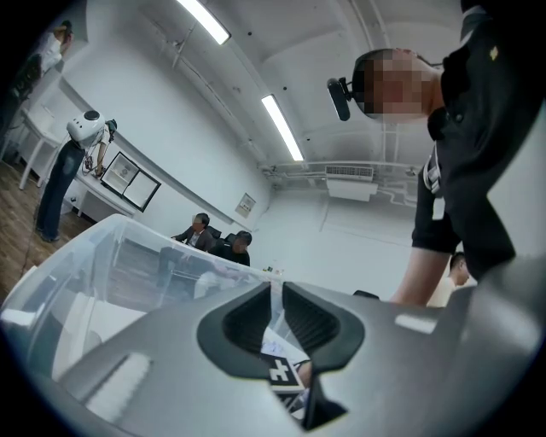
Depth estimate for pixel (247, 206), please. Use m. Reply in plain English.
The camera is 3.34 m from pixel (247, 206).
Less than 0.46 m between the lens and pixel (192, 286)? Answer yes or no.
yes
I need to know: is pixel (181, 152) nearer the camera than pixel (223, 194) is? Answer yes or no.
yes
